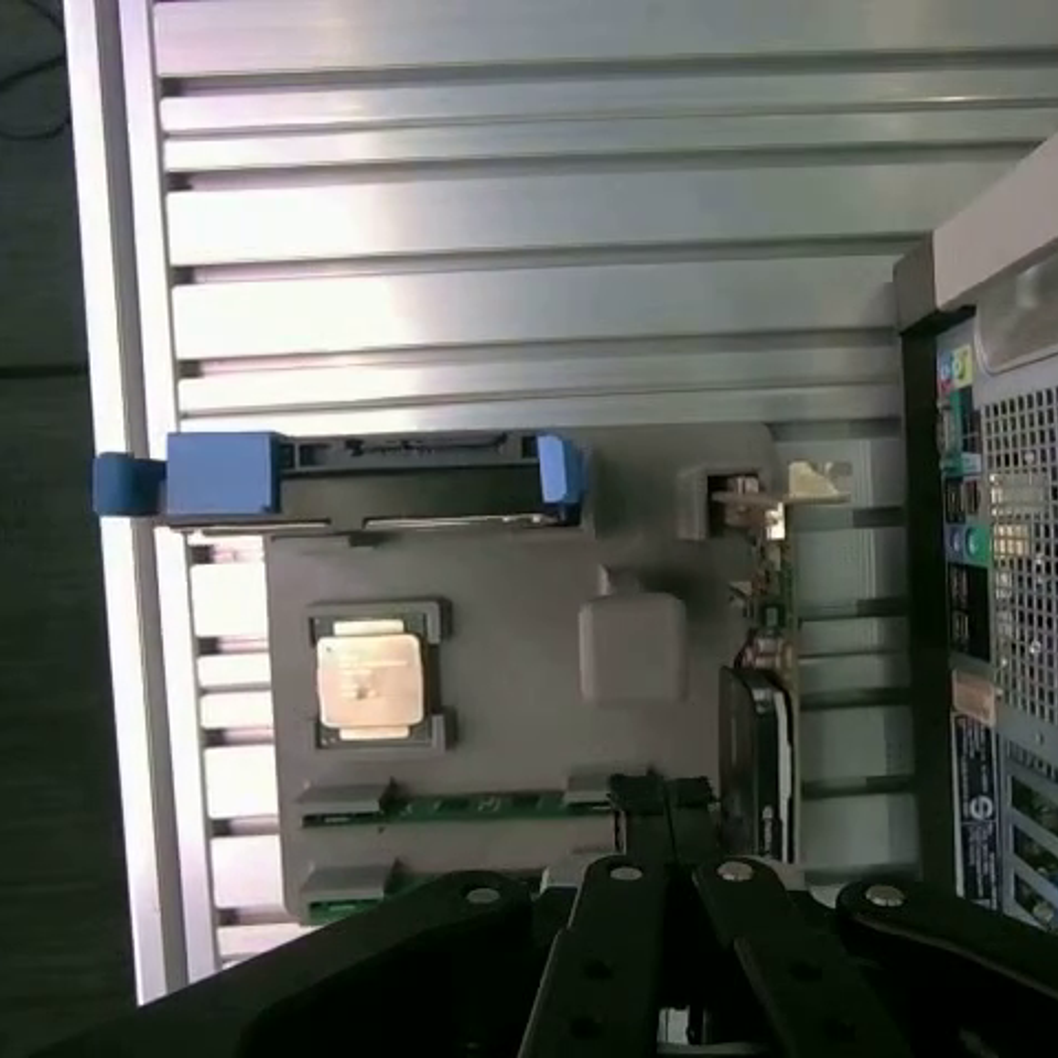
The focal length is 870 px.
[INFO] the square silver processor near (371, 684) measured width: 1.7 inches
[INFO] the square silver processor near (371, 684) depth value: 14.0 inches
